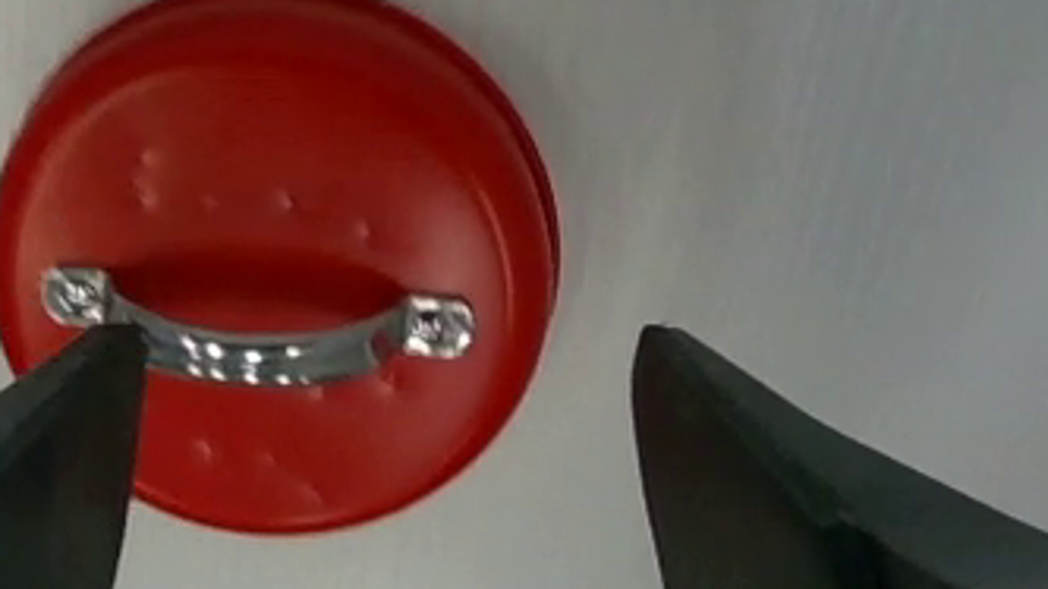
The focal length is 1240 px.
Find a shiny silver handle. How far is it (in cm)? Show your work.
Position in the image: (426, 322)
Edge pixels: (51, 316), (465, 350)
Apparent size = √((465 − 51)² + (350 − 316)²) = 415 px
Real size ≈ 7.5 cm
Distance = focal length × real size / apparent size = 1240 × 7.5 / 415 = 22.4 cm
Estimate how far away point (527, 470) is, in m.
0.26
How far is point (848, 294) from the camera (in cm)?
23.9
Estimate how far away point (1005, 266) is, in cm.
23.5
